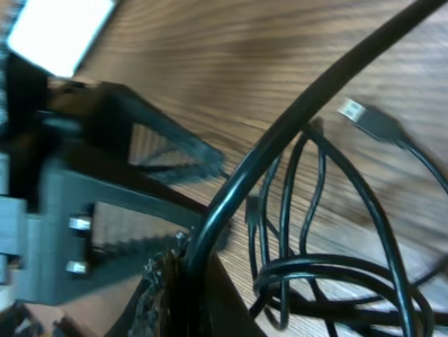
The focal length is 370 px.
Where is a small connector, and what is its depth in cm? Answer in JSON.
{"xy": [370, 118], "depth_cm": 24.4}
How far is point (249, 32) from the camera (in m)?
0.307
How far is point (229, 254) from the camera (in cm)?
33.7
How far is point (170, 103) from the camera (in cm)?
37.4
